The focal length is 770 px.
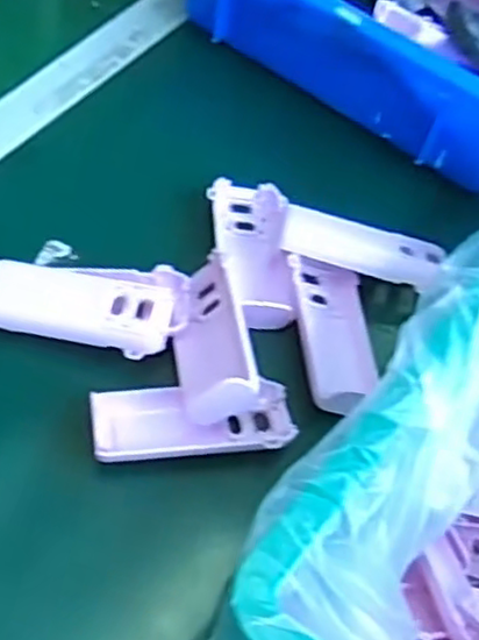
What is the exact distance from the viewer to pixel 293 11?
539mm

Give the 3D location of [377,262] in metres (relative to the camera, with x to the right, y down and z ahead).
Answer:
(0.078, -0.030, 0.483)

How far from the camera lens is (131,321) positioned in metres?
0.418

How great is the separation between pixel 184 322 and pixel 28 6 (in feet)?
2.460

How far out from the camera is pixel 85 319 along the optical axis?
0.415 m

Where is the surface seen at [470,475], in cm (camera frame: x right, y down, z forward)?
(11.7, 8.3, 41.4)

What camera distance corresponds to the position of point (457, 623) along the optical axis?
518mm

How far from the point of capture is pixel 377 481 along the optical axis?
0.346m

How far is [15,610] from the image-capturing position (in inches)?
35.09

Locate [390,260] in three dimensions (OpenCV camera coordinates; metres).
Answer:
(0.086, -0.032, 0.484)

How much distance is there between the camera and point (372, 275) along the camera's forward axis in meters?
0.482

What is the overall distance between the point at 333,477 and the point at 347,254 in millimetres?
181

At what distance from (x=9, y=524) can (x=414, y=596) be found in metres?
0.539

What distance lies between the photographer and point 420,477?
37.8cm

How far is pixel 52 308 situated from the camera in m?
0.418

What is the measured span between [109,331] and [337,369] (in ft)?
0.417

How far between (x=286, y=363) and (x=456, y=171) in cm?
19.2
